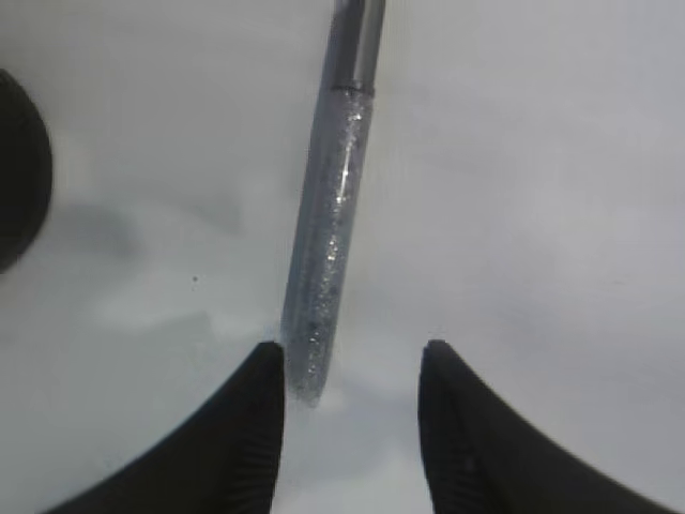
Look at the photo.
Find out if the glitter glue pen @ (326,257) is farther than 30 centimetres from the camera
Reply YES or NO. NO.
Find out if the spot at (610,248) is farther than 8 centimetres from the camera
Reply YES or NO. YES.
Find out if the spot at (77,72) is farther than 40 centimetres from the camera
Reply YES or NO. NO.
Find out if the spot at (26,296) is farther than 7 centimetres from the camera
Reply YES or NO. YES.
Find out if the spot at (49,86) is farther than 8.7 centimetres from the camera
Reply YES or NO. YES.
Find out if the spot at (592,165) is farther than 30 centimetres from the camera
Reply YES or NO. NO.
